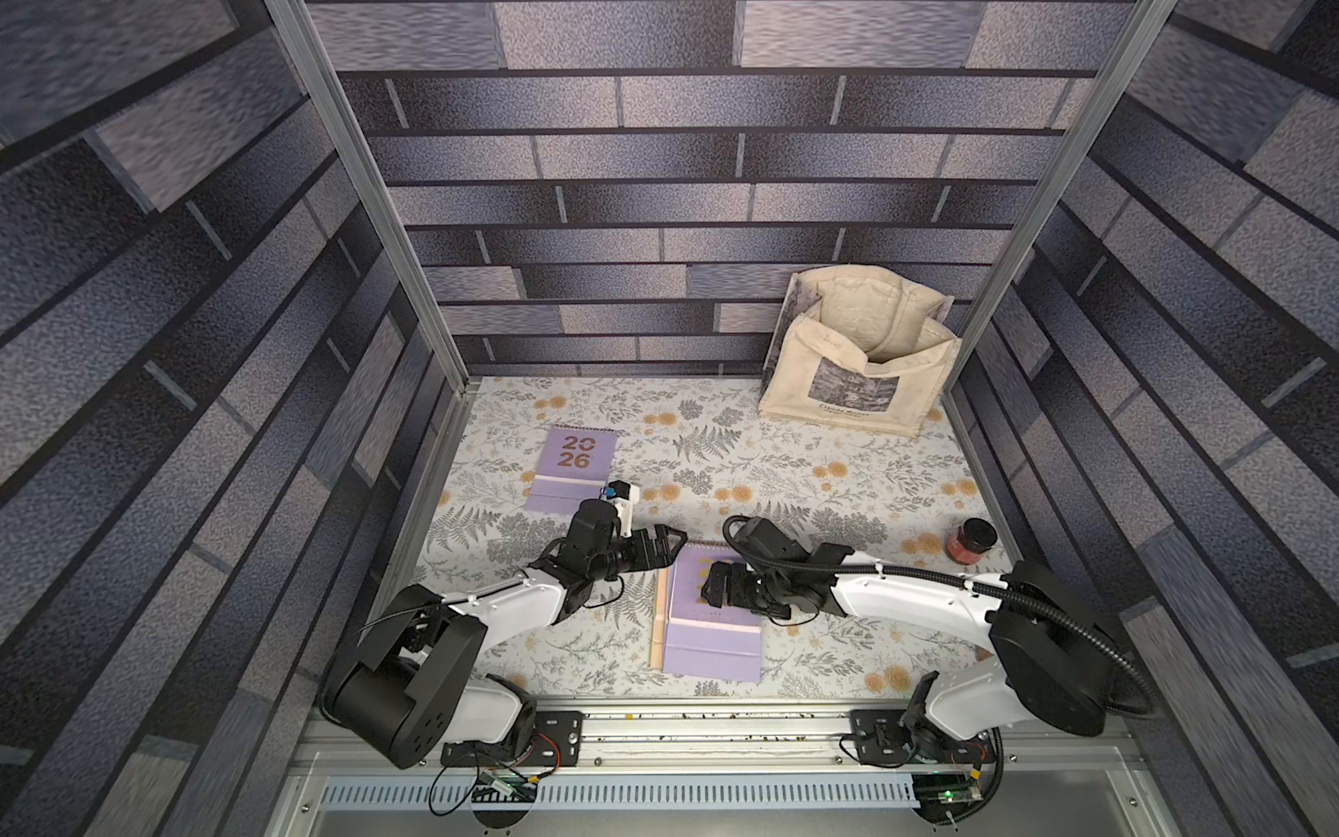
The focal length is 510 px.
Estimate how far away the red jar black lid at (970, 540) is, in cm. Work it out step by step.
Actual span ≈ 9.4 cm
Opposite edges: (952, 559), (989, 522)
Apparent span = sqrt((989 - 952)^2 + (559 - 522)^2) = 52 px
Distance from the camera = focal length * actual span / apparent span = 510 * 9.4 / 52 = 92.2 cm
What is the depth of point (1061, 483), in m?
0.888
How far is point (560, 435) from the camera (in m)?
1.115
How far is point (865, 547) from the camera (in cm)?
95.7
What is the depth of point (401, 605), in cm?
46.9
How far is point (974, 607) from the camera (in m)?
0.476
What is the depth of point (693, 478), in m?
1.058
